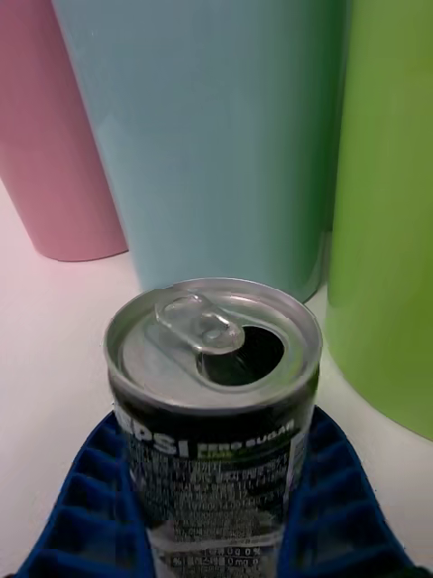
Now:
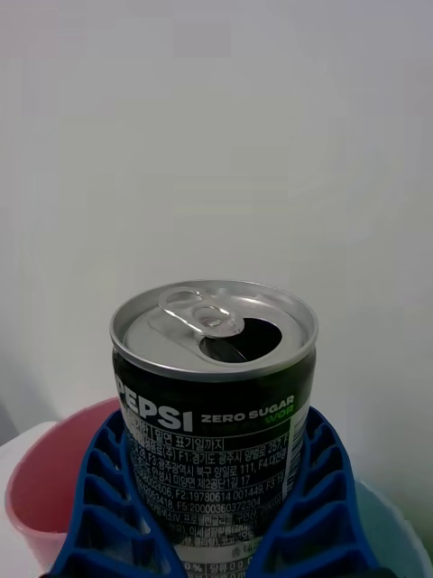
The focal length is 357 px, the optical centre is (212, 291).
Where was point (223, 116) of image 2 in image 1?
out of view
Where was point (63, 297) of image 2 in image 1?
out of view
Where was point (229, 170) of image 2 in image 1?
out of view
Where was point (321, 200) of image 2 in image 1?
out of view
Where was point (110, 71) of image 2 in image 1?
out of view
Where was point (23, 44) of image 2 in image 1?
out of view
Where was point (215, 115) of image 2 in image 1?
out of view
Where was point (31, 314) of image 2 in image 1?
out of view
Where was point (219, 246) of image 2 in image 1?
out of view
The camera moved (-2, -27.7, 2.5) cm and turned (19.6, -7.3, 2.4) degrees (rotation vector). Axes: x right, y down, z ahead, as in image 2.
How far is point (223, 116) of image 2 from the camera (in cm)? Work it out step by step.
Same point in image 1: out of view, so can't triangulate
Estimated depth ~ 23.5 cm
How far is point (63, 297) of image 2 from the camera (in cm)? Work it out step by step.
Same point in image 1: out of view, so can't triangulate
Estimated depth ~ 50.7 cm
